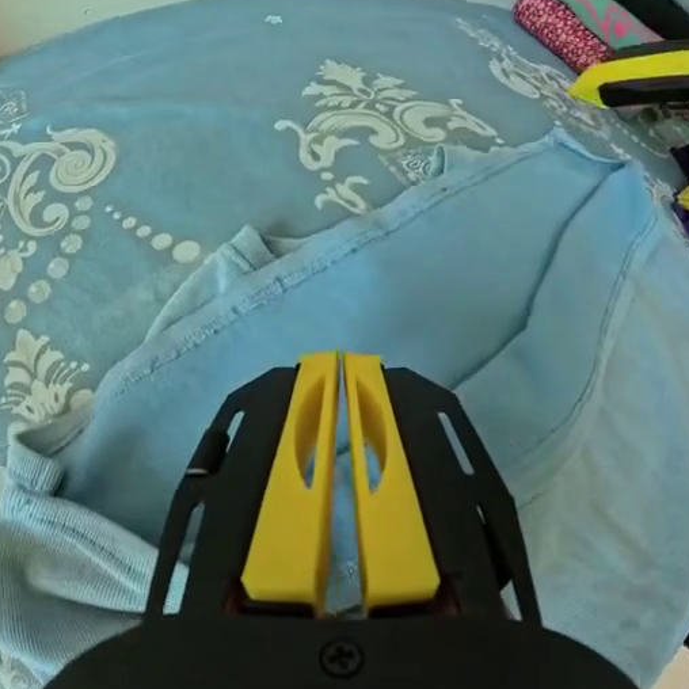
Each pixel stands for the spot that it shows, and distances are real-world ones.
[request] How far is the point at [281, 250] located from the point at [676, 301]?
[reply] ~48.3 centimeters.
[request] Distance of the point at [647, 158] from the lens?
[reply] ~54.5 centimeters.
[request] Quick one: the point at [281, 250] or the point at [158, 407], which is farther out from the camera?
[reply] The point at [281, 250].
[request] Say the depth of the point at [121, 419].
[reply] ~20.4 centimeters.
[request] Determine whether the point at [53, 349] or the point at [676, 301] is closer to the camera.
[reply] The point at [53, 349].
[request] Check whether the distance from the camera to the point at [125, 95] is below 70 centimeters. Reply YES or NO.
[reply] YES.
